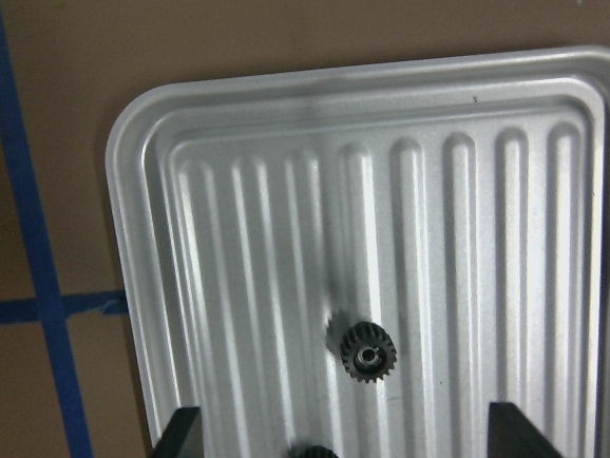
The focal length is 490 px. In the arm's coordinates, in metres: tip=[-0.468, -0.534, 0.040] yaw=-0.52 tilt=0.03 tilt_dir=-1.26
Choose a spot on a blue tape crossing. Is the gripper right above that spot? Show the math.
Blue tape crossing: at (6, 118)
Spot straight below the gripper: (331, 363)
Gap right in the image ≈ -0.122 m
Gap up in the image ≈ 0.102 m
Image right, in the arm's axes = (cos(yaw), sin(yaw)) = (cos(-0.52), sin(-0.52)) = (0.868, -0.497)
Image up, in the arm's axes = (-sin(yaw), cos(yaw)) = (0.497, 0.868)
Move = gap right · image right + gap up · image up = -0.122 · (0.868, -0.497) + 0.102 · (0.497, 0.868) = (-0.055, 0.149) m
New position = tip + move = (-0.468, -0.534) + (-0.055, 0.149) = (-0.523, -0.385) m
Distance to move = √((-0.055)² + 0.149²) = 0.159 m
Lined up (within 0.02 m)? 0.159 ≥ 0.02, so no
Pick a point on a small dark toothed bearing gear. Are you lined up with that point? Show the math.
Small dark toothed bearing gear: at (368, 351)
Spot straight below the gripper: (331, 363)
Gap right in the image ≈ 0.014 m
Gap up in the image ≈ 0.007 m
Image right, in the arm's axes = (cos(yaw), sin(yaw)) = (cos(-0.52), sin(-0.52)) = (0.868, -0.497)
Image up, in the arm's axes = (-sin(yaw), cos(yaw)) = (0.497, 0.868)
Move = gap right · image right + gap up · image up = 0.014 · (0.868, -0.497) + 0.007 · (0.497, 0.868) = (0.016, -0.001) m
New position = tip + move = (-0.468, -0.534) + (0.016, -0.001) = (-0.452, -0.535) m
Distance to move = √(0.016² + (-0.001)²) = 0.016 m
Lined up (within 0.02 m)? 0.016 < 0.02, so yes
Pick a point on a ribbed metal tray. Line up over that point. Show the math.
Ribbed metal tray: at (438, 201)
Spot straight below the gripper: (331, 363)
Gap right in the image ≈ 0.043 m
Gap up in the image ≈ 0.067 m
Image right, in the arm's axes = (cos(yaw), sin(yaw)) = (cos(-0.52), sin(-0.52)) = (0.868, -0.497)
Image up, in the arm's axes = (-sin(yaw), cos(yaw)) = (0.497, 0.868)
Move = gap right · image right + gap up · image up = 0.043 · (0.868, -0.497) + 0.067 · (0.497, 0.868) = (0.071, 0.037) m
New position = tip + move = (-0.468, -0.534) + (0.071, 0.037) = (-0.397, -0.497) m
Distance to move = √(0.071² + 0.037²) = 0.080 m
Lined up before moving (within 0.02 m)? 0.080 ≥ 0.02, so no
